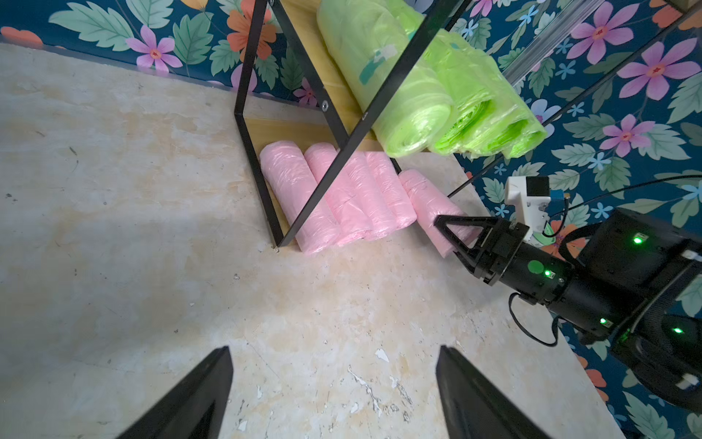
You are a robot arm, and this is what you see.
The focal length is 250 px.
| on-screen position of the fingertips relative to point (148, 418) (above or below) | above |
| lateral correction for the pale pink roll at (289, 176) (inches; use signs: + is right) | -2.4 |
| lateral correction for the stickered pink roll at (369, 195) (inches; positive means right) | 1.6 |
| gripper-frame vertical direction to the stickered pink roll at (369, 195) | down |
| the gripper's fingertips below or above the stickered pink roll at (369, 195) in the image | below |
